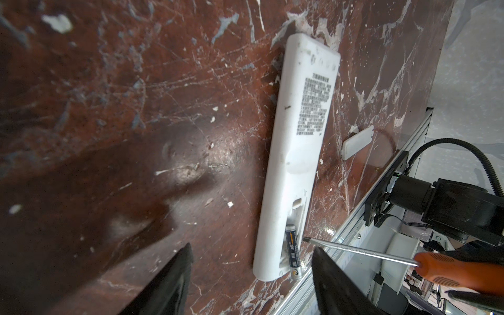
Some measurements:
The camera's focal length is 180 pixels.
Guess how far the orange screwdriver handle at [447, 271] is from the lens. [inches] Digits only.
5.6
real length of the white remote at [310, 61]? [inches] Digits only.
7.0
